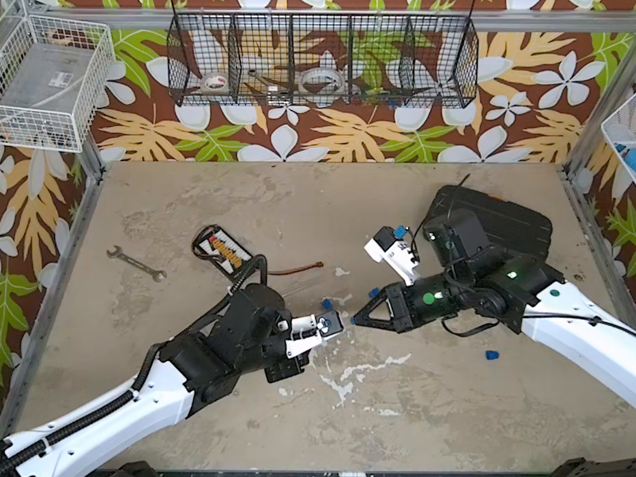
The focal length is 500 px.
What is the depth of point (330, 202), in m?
1.170
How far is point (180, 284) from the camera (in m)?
1.020
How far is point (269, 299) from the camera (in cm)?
63.7
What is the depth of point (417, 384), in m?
0.896
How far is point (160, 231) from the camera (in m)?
1.108
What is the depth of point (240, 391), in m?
0.885
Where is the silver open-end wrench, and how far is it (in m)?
(158, 275), 1.029 m
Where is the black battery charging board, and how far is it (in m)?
(212, 241), 1.062 m
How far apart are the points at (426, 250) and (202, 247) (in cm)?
47.9
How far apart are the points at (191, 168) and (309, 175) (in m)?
0.294
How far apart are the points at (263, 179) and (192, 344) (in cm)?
65.2
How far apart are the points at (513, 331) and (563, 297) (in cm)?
7.0
